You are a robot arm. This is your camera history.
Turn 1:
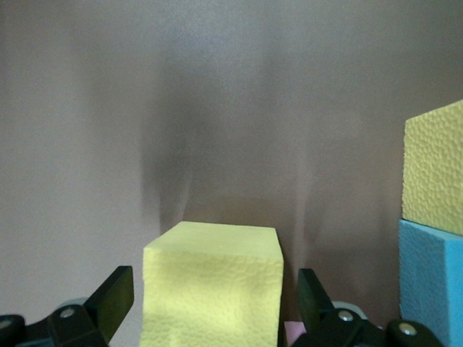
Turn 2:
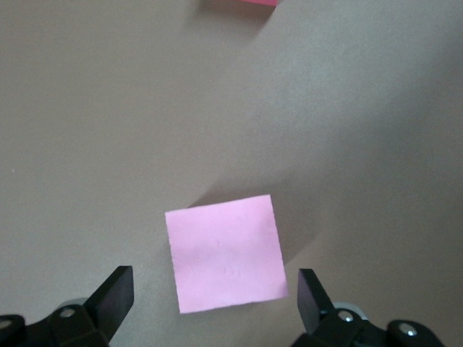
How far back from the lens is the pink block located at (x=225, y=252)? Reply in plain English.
Along the camera's viewing axis, the pink block located at (x=225, y=252) is 162 mm out.
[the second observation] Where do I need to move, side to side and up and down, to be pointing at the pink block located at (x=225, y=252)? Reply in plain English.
The end effector points straight at the pink block located at (x=225, y=252) after shifting 6 mm right and 18 mm up.
